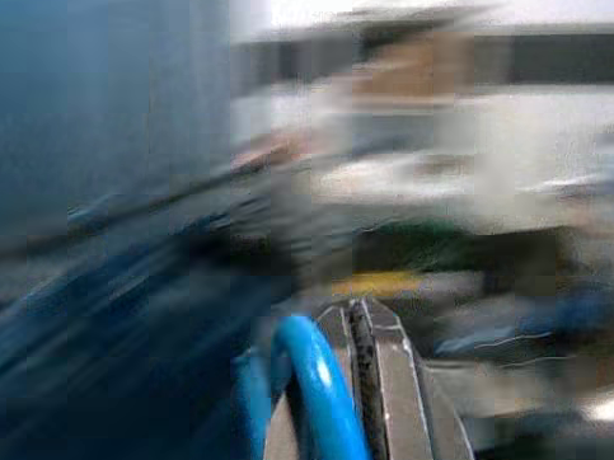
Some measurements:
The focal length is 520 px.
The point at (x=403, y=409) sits seven centimetres from the camera.
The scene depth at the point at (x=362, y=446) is six centimetres.
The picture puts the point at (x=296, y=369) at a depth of seven centimetres.
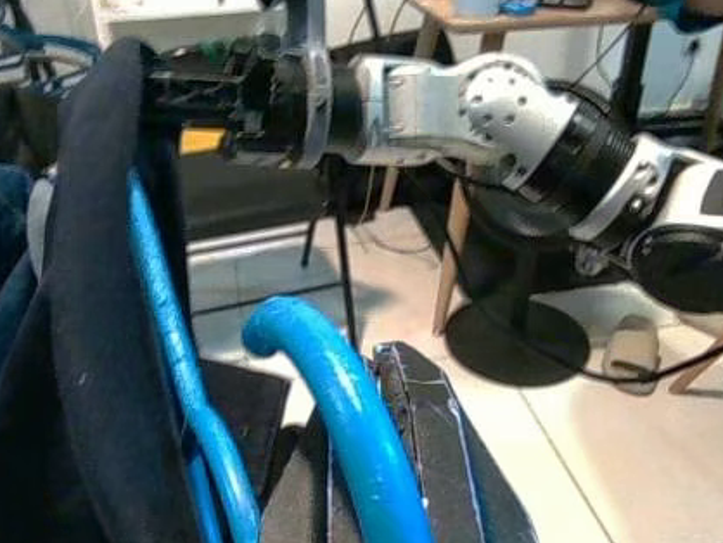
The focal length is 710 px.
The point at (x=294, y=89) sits forty centimetres from the camera.
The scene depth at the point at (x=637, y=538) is one hundred twelve centimetres.
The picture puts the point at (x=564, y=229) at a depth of forty-four centimetres.
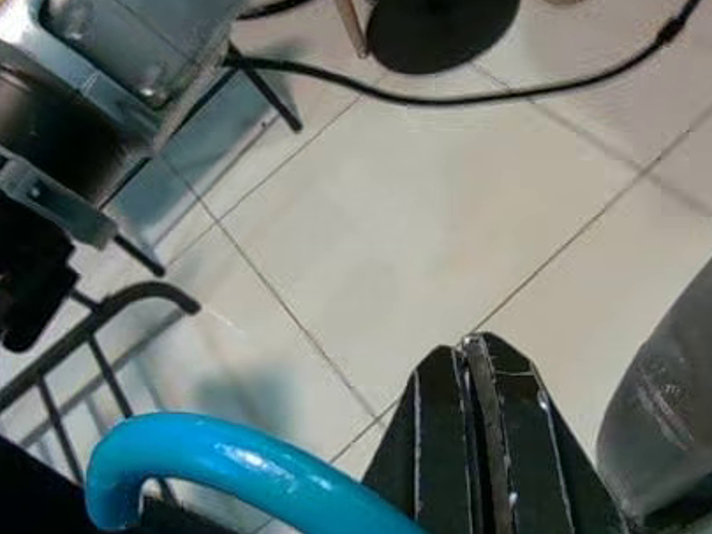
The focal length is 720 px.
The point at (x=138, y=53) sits twenty-four centimetres from the camera.
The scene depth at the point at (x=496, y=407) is eight centimetres.
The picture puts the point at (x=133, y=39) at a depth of twenty-four centimetres.
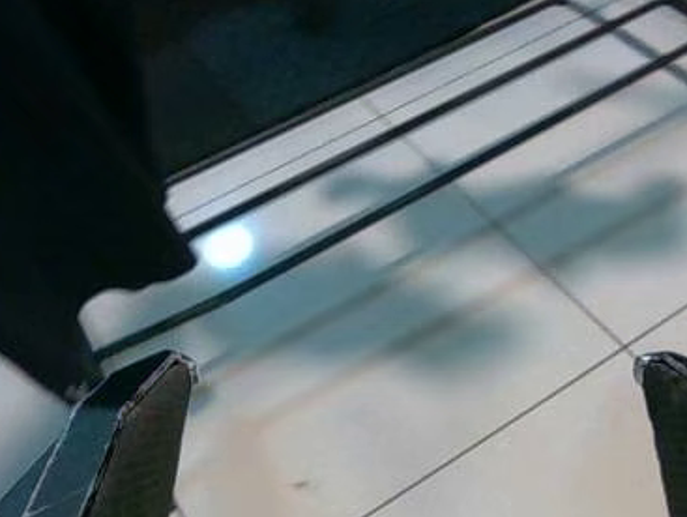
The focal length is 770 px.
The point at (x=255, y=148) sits one hundred twenty-five centimetres from the camera.
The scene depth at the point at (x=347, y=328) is one hundred one centimetres.
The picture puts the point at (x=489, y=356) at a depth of ninety-five centimetres.
